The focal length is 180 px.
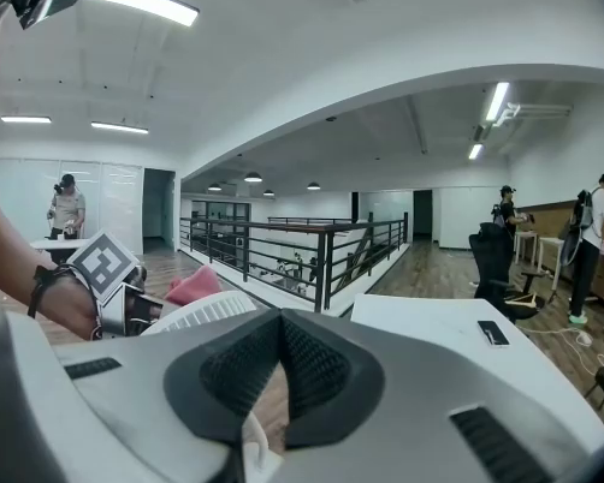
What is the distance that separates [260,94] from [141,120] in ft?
12.61

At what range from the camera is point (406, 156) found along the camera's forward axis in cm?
519.4

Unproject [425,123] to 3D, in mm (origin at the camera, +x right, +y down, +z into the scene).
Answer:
(3033, -2688, 3362)

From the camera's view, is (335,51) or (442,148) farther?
(442,148)

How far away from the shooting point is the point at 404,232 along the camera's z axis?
5.65 meters

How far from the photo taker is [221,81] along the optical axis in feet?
7.67

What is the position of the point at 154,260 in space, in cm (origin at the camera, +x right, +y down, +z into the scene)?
(-328.7, 52.3, 335.8)

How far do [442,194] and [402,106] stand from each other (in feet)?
10.70

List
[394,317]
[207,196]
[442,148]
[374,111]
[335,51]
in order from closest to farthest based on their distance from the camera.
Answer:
[394,317] → [335,51] → [374,111] → [442,148] → [207,196]

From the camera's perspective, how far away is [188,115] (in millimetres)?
3304

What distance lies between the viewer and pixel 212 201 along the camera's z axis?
6352 mm

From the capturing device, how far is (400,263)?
3934mm

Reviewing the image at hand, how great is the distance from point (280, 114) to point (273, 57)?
1.00 metres

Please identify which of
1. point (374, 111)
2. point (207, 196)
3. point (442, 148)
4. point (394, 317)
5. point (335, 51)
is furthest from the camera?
point (207, 196)

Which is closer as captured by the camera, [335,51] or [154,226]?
[335,51]

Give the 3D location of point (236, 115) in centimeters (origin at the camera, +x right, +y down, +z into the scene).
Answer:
(-102.6, -199.4, 234.7)

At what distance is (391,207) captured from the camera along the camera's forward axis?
240.58 inches

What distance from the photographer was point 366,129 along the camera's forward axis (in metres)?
3.98

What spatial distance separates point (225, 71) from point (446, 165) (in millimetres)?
6260

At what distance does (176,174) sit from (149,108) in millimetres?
1859

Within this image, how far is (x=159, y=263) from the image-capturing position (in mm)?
3170

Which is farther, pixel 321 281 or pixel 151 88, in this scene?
pixel 151 88

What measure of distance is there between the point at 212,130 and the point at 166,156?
6.451ft
